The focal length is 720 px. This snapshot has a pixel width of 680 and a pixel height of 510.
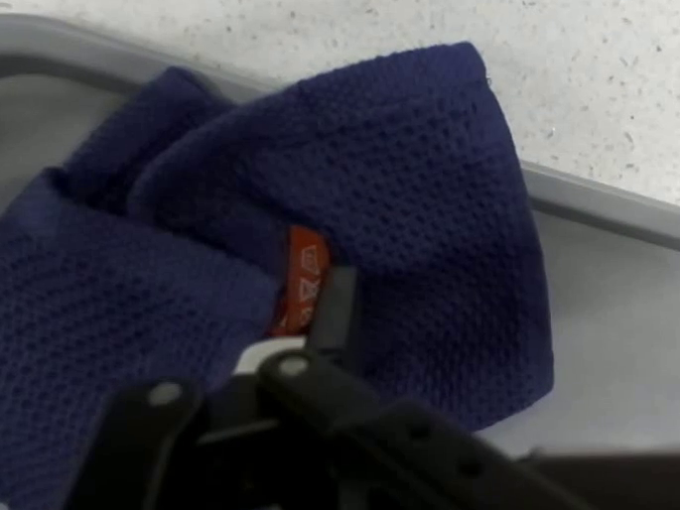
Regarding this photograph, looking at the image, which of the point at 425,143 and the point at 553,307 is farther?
the point at 553,307

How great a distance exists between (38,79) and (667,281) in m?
0.24

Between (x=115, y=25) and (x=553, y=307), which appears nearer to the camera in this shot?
(x=115, y=25)

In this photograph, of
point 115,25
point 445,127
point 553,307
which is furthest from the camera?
point 553,307

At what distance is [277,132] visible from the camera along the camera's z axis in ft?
0.70

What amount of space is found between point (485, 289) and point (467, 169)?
0.130 ft

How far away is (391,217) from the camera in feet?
0.72

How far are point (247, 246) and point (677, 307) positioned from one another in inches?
6.94

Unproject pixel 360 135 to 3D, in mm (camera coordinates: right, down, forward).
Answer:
(6, -35, 213)

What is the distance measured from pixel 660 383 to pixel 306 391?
0.24 metres

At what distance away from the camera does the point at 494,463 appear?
0.275ft

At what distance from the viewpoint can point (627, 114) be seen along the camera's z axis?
24.6 centimetres

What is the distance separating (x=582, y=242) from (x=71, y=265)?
176 millimetres

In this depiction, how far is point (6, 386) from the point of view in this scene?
0.737 feet

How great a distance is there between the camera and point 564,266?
274 millimetres

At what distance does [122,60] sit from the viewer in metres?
0.22

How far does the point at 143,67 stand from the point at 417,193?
0.297ft

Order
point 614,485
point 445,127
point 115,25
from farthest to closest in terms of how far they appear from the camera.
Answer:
1. point 115,25
2. point 445,127
3. point 614,485

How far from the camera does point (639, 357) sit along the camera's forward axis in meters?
0.29

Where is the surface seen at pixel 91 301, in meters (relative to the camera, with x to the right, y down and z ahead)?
(-0.070, 0.013, 0.217)

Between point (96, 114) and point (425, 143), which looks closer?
point (425, 143)

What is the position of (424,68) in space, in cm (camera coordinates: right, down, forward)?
(2.5, -5.5, 20.9)

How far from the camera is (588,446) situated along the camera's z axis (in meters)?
0.32
